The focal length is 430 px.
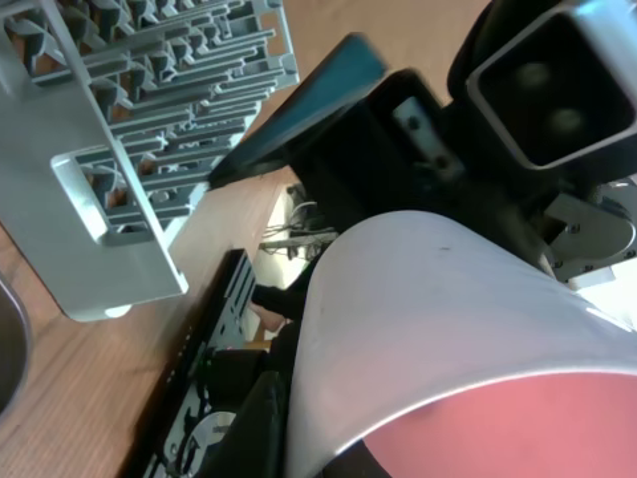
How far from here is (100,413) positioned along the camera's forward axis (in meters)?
0.327

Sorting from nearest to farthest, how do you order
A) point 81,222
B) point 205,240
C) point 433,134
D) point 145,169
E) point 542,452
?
point 542,452 < point 433,134 < point 81,222 < point 145,169 < point 205,240

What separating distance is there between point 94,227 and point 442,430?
0.232 metres

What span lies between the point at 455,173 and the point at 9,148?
232 millimetres

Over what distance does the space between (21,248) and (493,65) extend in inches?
11.25

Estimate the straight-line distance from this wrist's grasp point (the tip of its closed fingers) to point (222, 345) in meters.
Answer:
0.418

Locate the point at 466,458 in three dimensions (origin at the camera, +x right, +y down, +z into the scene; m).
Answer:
(0.036, 0.054, 0.107)

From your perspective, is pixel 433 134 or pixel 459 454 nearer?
pixel 459 454

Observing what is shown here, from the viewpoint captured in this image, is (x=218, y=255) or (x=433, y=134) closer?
(x=433, y=134)

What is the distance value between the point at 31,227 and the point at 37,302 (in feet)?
0.184

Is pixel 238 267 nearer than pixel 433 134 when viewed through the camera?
No

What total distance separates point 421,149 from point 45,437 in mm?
298

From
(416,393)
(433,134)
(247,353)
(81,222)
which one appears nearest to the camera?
(416,393)

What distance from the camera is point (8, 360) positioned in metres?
0.242

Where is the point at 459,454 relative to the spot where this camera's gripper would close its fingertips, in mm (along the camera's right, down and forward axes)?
(43, 19, 13)

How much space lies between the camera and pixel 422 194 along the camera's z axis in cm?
18.2

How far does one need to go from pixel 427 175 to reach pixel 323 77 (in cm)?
6.2

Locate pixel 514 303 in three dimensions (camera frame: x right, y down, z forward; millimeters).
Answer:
(30, 10, 68)

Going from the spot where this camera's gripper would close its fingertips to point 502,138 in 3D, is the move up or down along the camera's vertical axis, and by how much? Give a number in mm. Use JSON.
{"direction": "up", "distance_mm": 70}

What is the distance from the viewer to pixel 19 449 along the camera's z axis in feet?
0.830

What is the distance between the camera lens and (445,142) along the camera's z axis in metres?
0.181

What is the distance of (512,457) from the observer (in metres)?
0.102

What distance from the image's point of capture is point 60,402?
0.288 meters

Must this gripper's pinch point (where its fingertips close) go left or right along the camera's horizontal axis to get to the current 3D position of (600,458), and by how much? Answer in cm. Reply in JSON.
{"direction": "right", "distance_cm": 6.5}

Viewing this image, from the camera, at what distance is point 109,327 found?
0.346 m

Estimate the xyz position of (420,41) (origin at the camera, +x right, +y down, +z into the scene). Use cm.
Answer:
(17.4, -34.1, 75.8)

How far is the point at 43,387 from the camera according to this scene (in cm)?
27.6
